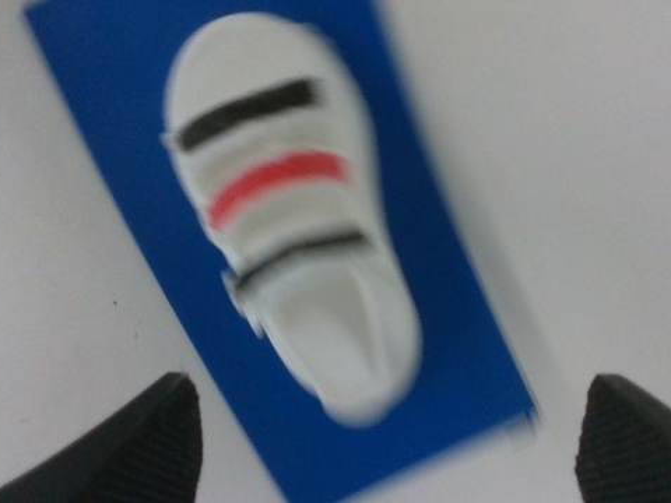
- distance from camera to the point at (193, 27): 20.1 cm
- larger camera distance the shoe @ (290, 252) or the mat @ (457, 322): the mat
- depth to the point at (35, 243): 21.9 cm
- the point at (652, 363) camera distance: 22.7 cm
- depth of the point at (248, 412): 23.0 cm
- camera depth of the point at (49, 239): 21.8 cm
